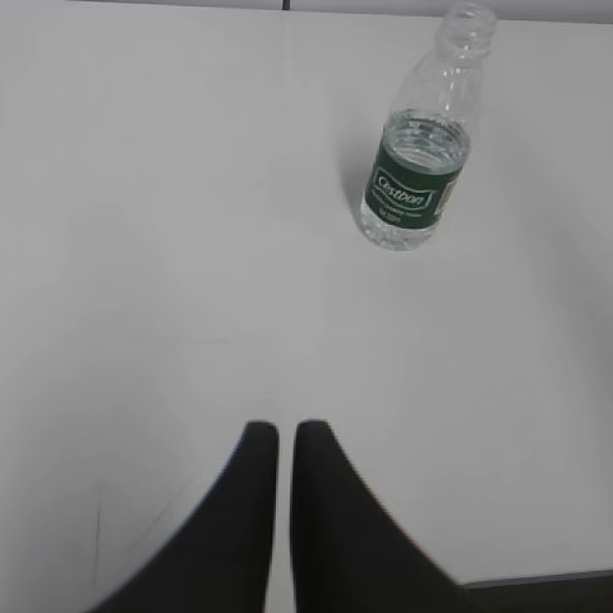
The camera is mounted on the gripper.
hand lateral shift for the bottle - right by 9 cm
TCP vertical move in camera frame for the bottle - up
